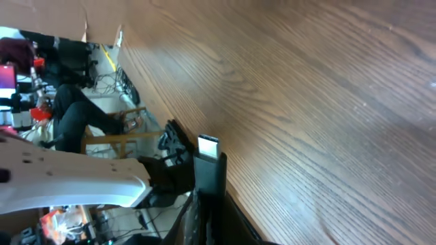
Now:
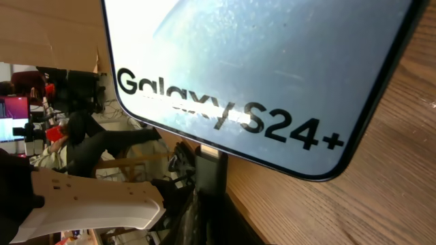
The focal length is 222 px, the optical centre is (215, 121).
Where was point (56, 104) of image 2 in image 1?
[45, 76]
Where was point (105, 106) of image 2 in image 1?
[97, 81]
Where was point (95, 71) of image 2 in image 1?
[84, 40]
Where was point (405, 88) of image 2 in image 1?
[416, 71]
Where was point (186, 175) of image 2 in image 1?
[176, 153]
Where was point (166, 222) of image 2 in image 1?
[152, 200]
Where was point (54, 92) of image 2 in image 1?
[44, 65]
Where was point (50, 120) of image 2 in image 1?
[39, 91]
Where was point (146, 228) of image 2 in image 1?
[132, 206]
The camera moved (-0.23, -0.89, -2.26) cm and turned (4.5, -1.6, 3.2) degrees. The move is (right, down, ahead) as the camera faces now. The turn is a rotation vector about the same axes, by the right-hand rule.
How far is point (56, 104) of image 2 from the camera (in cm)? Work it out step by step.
In image 1: (45, 76)
Lens distortion: small
Corrected for the turn = (45, 76) rotated by (-4.5, 1.6, -3.2) degrees = (55, 104)
Parallax in x = 55 - 56 = -1 px, too small to triangulate
Depth ~ 307.8 cm
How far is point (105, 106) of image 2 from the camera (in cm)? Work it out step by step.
In image 1: (97, 81)
Lens distortion: small
Corrected for the turn = (97, 81) rotated by (-4.5, 1.6, -3.2) degrees = (104, 106)
Parallax in x = 104 - 105 = -1 px, too small to triangulate
Depth ~ 341.1 cm
